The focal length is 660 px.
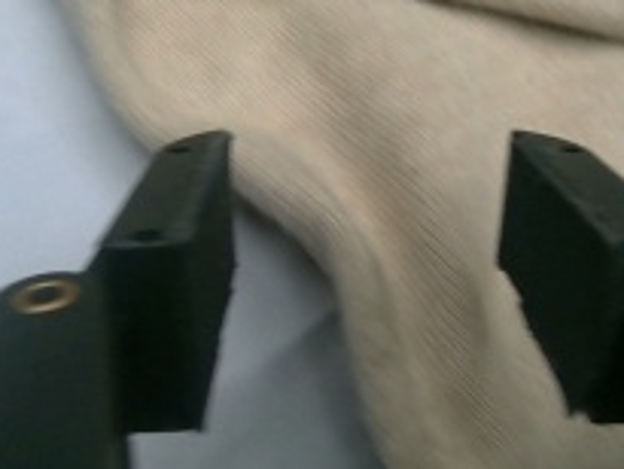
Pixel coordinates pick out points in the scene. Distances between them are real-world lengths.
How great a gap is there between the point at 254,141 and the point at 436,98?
0.04 meters

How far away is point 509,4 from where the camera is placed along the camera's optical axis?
159 mm

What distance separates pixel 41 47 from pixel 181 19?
32mm

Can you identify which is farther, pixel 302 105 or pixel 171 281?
pixel 302 105

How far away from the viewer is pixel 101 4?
14.5cm

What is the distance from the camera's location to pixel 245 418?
0.375 ft

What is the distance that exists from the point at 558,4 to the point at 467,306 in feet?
0.29

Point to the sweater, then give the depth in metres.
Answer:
[406,306], 0.115 metres

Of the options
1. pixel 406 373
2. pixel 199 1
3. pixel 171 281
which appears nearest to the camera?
pixel 171 281

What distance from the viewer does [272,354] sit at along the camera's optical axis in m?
0.12

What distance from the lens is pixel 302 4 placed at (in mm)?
154

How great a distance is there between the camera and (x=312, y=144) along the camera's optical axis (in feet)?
0.44

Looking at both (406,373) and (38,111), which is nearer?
(406,373)

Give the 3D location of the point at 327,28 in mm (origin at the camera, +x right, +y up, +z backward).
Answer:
(4, 46, -148)

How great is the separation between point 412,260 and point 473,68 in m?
0.05

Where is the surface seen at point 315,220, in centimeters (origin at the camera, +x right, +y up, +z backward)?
(0.1, 0.2, -11.6)

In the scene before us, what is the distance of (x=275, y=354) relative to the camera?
0.12 meters

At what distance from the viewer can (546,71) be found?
153mm
